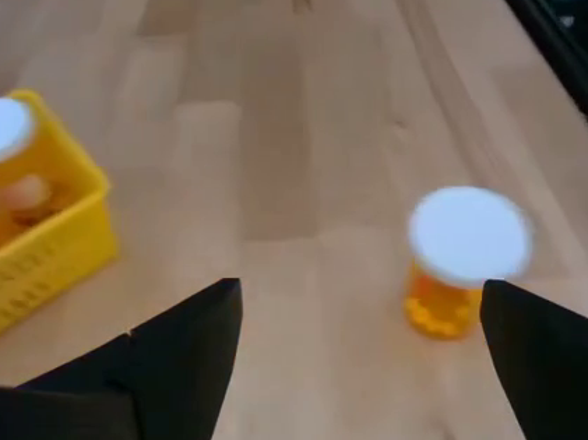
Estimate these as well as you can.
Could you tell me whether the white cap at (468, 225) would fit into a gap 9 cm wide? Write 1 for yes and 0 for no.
1
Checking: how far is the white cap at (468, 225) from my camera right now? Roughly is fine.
17 cm
